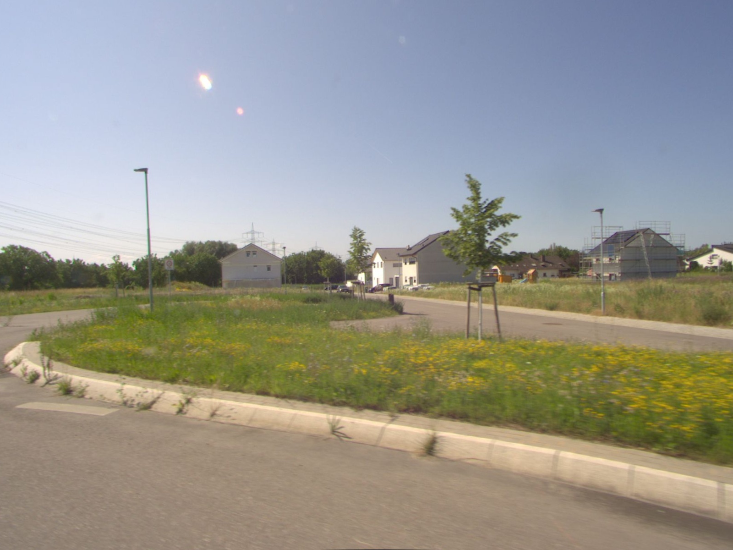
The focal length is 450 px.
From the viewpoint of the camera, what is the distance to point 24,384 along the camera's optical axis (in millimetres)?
6881

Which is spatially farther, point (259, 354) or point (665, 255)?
point (665, 255)

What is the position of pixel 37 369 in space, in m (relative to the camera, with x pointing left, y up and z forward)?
(5.14, -1.42, 7.12)

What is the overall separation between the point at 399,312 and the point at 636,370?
19518 millimetres

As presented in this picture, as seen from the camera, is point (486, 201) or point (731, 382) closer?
point (731, 382)

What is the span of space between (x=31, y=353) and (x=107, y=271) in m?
37.9

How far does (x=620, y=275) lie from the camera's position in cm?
7242

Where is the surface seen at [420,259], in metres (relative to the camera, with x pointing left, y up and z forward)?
(-8.30, 2.29, 68.03)

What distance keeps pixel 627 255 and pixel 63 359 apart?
80.6 m

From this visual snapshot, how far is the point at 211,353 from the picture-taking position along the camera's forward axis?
7.09 meters

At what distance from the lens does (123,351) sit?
7360 mm

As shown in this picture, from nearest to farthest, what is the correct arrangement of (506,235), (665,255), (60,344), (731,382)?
(731,382), (60,344), (506,235), (665,255)

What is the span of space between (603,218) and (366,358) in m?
19.2

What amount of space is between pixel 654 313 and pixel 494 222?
13132mm

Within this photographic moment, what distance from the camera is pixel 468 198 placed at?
11.1 meters

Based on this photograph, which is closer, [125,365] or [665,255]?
[125,365]

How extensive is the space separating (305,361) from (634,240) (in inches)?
3160

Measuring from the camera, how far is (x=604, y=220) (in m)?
21.8

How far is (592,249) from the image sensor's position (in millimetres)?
76969

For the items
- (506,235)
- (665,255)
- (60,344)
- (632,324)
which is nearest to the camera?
(60,344)

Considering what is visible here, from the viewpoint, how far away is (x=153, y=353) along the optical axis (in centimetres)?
697

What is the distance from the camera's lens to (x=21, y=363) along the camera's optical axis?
26.4 ft

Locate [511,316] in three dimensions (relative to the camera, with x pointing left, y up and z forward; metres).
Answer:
(-7.60, -2.09, 23.41)
